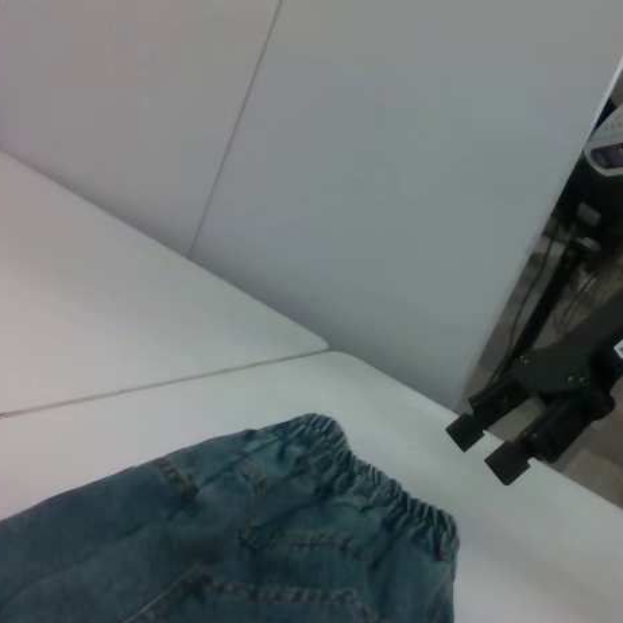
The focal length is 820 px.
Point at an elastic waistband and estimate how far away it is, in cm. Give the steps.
Location: (340, 472)
Opposite edges: (289, 421), (454, 558)
Size in the image = √((454 - 289)² + (558 - 421)²) = 214 px
Actual size ≈ 14.1 cm
Distance from the camera = focal length · actual size / size in the image = 820 · 14.1 / 214 = 54.0 cm
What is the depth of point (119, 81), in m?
1.02
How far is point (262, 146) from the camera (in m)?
0.95
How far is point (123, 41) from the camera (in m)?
1.01
